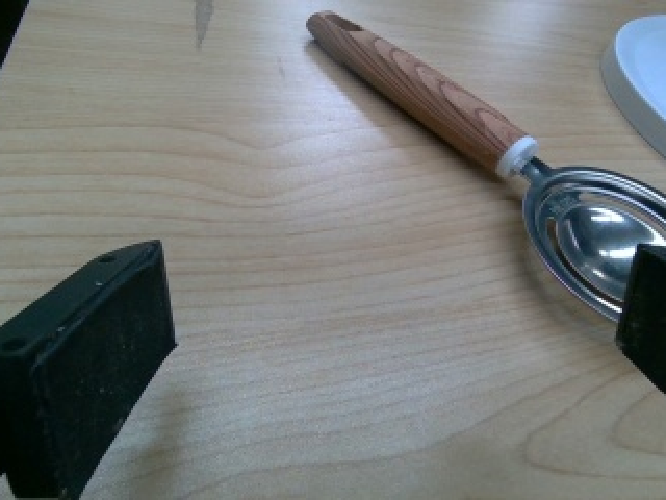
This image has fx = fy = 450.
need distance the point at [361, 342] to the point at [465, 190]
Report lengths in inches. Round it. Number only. 3
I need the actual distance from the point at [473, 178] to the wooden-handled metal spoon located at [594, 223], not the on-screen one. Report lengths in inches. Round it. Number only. 2
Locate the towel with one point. not in view
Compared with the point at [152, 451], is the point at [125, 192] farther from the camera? yep
